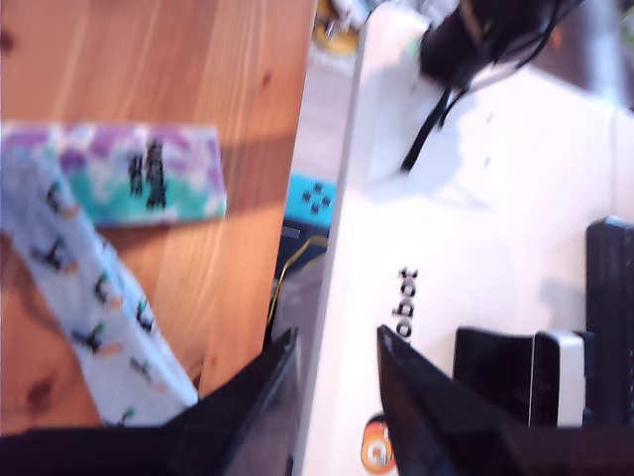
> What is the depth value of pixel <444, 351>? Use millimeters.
about 388 mm
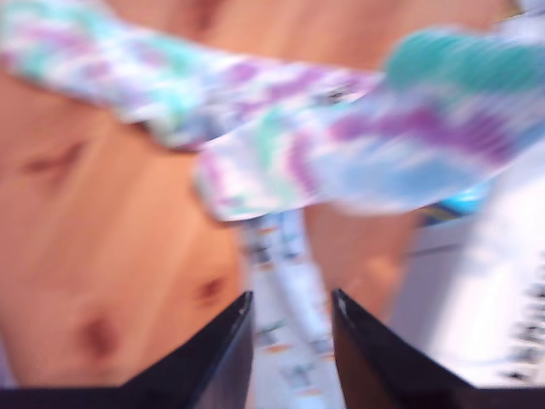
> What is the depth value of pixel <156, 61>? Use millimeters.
about 322 mm
